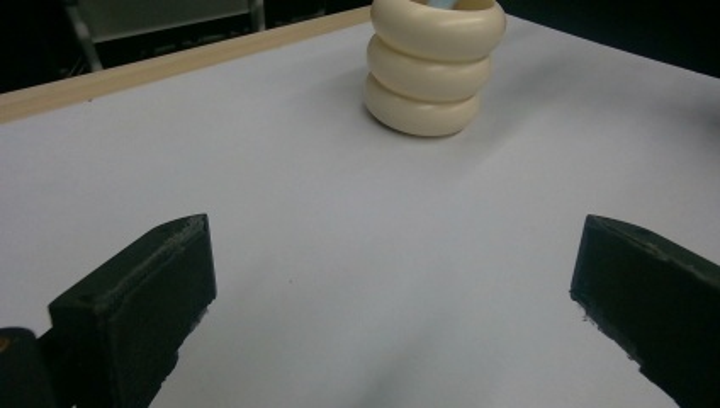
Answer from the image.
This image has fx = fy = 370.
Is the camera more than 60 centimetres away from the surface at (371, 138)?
No.

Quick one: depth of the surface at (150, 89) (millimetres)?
I'd estimate 327 millimetres.

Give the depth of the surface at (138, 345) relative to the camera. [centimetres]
6.2 centimetres or so.

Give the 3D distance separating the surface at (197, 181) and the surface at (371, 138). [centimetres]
Approximately 13.8 centimetres.

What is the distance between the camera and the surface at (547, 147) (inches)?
Somewhere near 12.8 inches.

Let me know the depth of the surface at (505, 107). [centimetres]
I'd estimate 37.0 centimetres.

